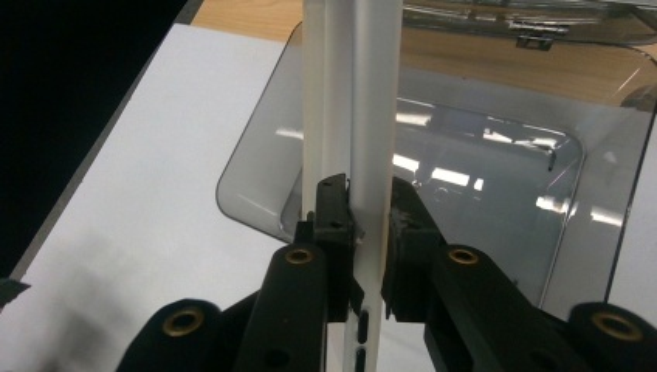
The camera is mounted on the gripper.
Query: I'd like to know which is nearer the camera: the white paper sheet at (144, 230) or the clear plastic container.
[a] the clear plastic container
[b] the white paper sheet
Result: [a]
